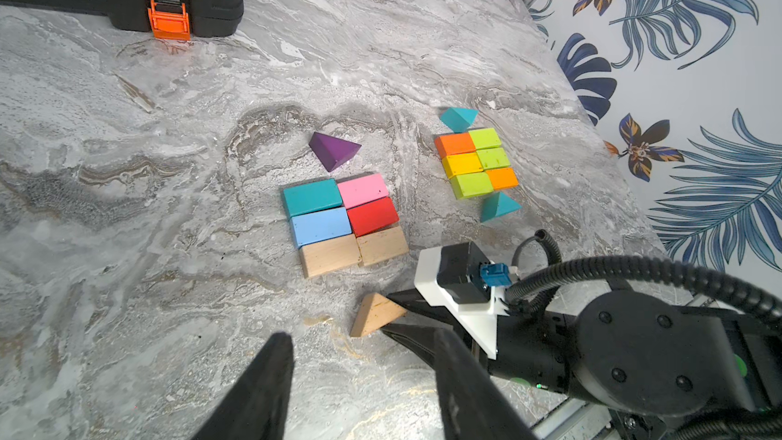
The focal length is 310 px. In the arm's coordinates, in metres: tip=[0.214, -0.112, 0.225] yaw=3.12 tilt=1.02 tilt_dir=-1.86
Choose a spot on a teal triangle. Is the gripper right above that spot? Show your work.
Teal triangle: pixel (456, 117)
Where the gripper would land: (268, 352)
Offset right in the picture ≈ 0.233 m
Offset up in the picture ≈ 0.295 m
Picture right, in the arm's axes = (cos(yaw), sin(yaw)) = (cos(3.12), sin(3.12)) = (-1.000, 0.022)
Picture up, in the arm's axes = (-sin(yaw), cos(yaw)) = (-0.022, -1.000)
Move = offset right · picture right + offset up · picture up = 0.233 · (-1.000, 0.022) + 0.295 · (-0.022, -1.000) = (-0.239, -0.290) m
Goal = tip + move = (0.214, -0.112) + (-0.239, -0.290) = (-0.025, -0.402) m
Length of the move = √((-0.239)² + (-0.290)²) = 0.376 m
Lined up (within 0.02 m)? 0.376 ≥ 0.02, so no
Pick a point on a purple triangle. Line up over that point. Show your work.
Purple triangle: pixel (333, 150)
Where the gripper would land: (268, 352)
Offset right in the picture ≈ 0.044 m
Offset up in the picture ≈ 0.197 m
Picture right, in the arm's axes = (cos(yaw), sin(yaw)) = (cos(3.12), sin(3.12)) = (-1.000, 0.022)
Picture up, in the arm's axes = (-sin(yaw), cos(yaw)) = (-0.022, -1.000)
Move = offset right · picture right + offset up · picture up = 0.044 · (-1.000, 0.022) + 0.197 · (-0.022, -1.000) = (-0.048, -0.196) m
Goal = tip + move = (0.214, -0.112) + (-0.048, -0.196) = (0.166, -0.308) m
Length of the move = √((-0.048)² + (-0.196)²) = 0.202 m
Lined up before moving (within 0.02 m)? 0.202 ≥ 0.02, so no
